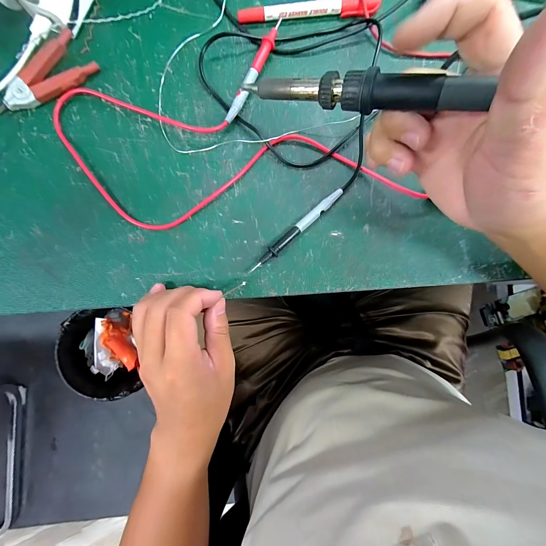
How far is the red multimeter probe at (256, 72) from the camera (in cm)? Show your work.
Endpoints: (280, 19), (228, 124)
Actual span ≈ 11.2 cm
Span in pixels = √((280 - 228)² + (124 - 19)²) = 117 px
Focal length ≈ 260 px
Depth = focal length × actual span / span in pixels = 260 × 11.2 / 117 = 24.9 cm
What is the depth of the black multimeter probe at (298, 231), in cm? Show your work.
Endpoints: (248, 273), (342, 188)
Actual span ≈ 11.8 cm
Span in pixels = √((342 - 248)² + (273 - 188)²) = 127 px
Depth = focal length × actual span / span in pixels = 260 × 11.8 / 127 = 24.2 cm
